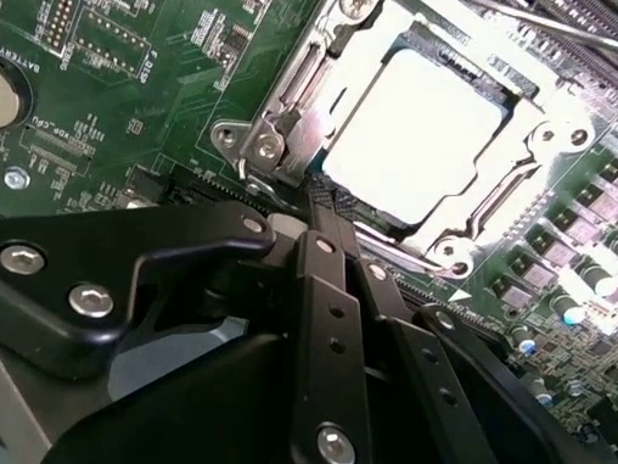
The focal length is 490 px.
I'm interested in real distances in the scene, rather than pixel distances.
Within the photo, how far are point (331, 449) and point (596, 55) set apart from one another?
136mm

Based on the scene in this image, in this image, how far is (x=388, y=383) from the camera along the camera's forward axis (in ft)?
0.298

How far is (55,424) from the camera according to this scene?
61mm

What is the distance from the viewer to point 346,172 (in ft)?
0.484

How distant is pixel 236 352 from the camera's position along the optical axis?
0.081 m

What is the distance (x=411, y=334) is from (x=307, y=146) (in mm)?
68

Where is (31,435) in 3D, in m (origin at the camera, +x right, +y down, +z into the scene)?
(-0.037, 0.027, 0.061)

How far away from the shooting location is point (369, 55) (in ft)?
0.436

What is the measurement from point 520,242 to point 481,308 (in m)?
0.030

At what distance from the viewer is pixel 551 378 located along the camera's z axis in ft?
0.672

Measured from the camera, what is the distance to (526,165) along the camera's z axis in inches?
6.07

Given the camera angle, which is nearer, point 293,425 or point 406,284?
point 293,425

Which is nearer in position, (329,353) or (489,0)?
(329,353)

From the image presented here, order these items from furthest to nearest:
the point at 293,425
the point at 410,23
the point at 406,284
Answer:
the point at 406,284
the point at 410,23
the point at 293,425

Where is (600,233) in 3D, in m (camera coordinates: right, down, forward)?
(0.100, 0.001, 0.170)

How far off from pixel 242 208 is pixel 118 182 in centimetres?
6.0

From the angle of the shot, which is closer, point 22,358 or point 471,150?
point 22,358

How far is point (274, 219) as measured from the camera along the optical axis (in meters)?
0.129

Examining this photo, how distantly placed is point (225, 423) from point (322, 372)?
0.017m

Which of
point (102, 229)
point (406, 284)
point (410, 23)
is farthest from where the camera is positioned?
point (406, 284)

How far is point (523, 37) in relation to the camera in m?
0.139

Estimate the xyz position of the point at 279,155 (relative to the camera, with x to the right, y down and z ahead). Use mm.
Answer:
(-9, -23, 146)

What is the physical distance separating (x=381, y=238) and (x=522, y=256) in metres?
0.053
